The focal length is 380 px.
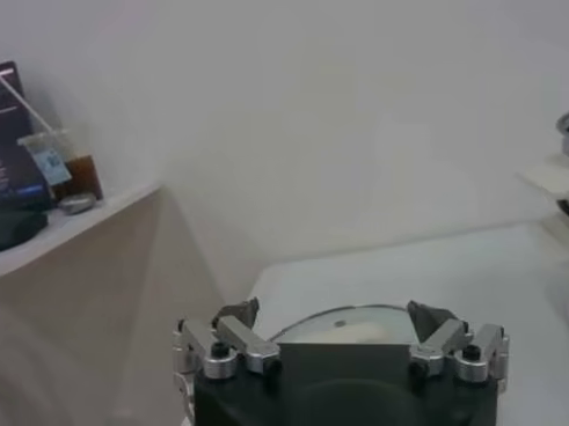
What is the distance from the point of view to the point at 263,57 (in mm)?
611

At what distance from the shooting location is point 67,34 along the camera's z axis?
2.215 feet

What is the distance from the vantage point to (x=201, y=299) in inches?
31.11

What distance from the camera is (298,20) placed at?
58.2cm

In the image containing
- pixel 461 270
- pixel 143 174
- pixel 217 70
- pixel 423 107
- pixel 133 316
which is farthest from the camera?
pixel 133 316

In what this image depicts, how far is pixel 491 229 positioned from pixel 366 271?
0.751 ft

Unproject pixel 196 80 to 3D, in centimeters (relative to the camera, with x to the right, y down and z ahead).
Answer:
(-14.4, -21.9, 64.8)

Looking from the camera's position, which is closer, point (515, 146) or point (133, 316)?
point (515, 146)

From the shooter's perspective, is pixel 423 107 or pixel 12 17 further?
pixel 12 17

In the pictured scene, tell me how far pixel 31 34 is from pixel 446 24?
68.3 centimetres

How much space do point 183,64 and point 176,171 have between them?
184 millimetres

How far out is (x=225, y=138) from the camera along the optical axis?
668 mm

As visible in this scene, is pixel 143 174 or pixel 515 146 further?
pixel 143 174

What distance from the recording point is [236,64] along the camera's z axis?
62.5 cm

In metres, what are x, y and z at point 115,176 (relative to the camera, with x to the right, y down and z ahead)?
(-0.313, -0.068, 0.742)

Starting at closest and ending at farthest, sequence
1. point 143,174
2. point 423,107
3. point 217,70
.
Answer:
1. point 423,107
2. point 217,70
3. point 143,174

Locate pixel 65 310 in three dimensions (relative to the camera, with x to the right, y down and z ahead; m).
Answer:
(-0.481, 0.216, 0.884)

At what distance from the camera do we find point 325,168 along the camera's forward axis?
644mm

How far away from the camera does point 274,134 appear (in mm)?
646

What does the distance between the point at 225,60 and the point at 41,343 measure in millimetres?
786

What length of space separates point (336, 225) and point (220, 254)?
233 millimetres

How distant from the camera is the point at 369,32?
0.565 m

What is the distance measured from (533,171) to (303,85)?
393 mm
